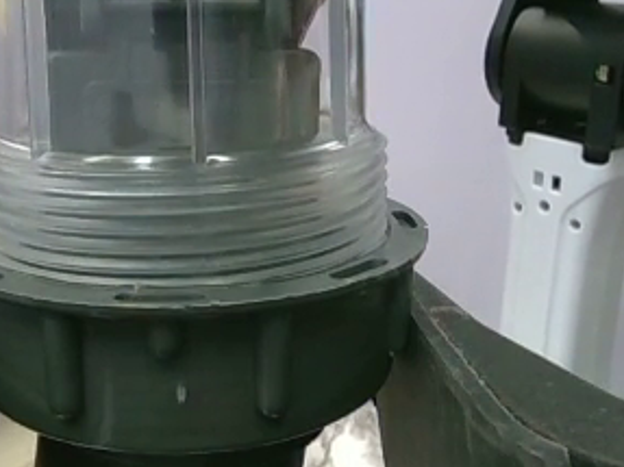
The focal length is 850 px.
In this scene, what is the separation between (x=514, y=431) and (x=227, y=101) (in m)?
0.046

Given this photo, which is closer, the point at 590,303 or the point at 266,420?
the point at 266,420

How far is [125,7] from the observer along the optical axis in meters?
0.093

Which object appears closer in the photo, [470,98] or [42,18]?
[42,18]

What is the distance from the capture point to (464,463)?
0.311 feet

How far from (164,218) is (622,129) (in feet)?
1.212

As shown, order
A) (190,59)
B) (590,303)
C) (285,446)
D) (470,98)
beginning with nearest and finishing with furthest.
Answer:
(190,59) → (285,446) → (590,303) → (470,98)

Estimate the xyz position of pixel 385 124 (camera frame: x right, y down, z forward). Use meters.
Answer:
(0.066, -0.100, 0.786)

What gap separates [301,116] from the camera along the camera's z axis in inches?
4.06

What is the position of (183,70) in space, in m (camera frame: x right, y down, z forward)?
(-0.015, -0.019, 0.095)

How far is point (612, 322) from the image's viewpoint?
1.581ft

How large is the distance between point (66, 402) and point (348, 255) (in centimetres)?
3.9

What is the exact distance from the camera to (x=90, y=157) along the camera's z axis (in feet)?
0.319

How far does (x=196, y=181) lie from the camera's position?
0.318ft

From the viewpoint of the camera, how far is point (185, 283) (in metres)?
0.098

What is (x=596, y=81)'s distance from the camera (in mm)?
419

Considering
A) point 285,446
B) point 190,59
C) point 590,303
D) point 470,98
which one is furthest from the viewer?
point 470,98

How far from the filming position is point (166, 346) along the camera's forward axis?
0.310ft

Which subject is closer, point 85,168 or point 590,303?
point 85,168

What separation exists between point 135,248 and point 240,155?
16 mm

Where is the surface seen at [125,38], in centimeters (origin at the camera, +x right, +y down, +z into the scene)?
(-2.1, -2.2, 9.3)

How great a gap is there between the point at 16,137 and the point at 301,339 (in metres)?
0.043

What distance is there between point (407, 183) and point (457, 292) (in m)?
0.120
